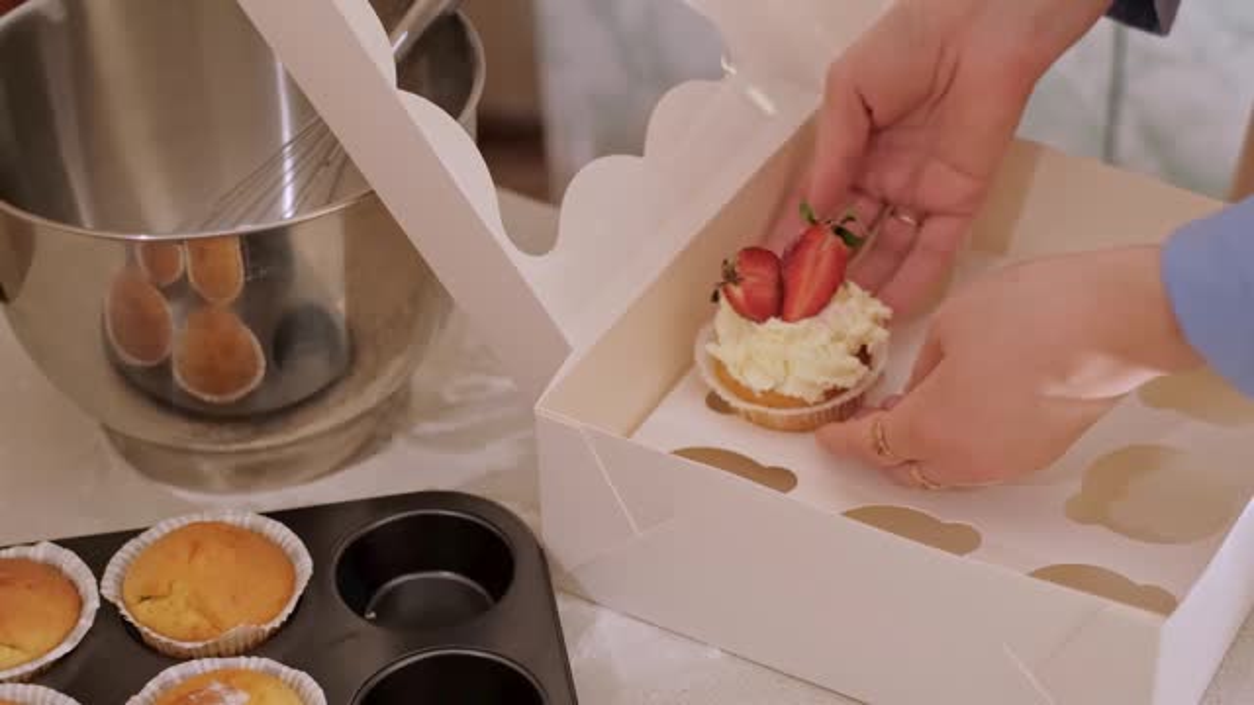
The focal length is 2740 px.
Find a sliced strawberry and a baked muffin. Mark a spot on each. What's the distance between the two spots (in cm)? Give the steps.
Sliced strawberry: at (816, 267), depth ≈ 103.9 cm
Baked muffin: at (208, 582), depth ≈ 96.1 cm
Offset in the image plane ≈ 24.6 cm
Depth offset = 103.9 − 96.1 = 7.8 cm
Straight-line distance = √(offset in the image plane² + depth offset²) = √(24.6² + 7.8²) = 25.8 cm
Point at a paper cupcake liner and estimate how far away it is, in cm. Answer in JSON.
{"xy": [238, 633], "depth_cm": 94.1}
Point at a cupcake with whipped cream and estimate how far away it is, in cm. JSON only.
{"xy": [796, 333], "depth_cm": 103.9}
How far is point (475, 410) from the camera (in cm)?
108.9
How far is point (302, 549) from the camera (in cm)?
97.2
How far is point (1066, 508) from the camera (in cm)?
98.5
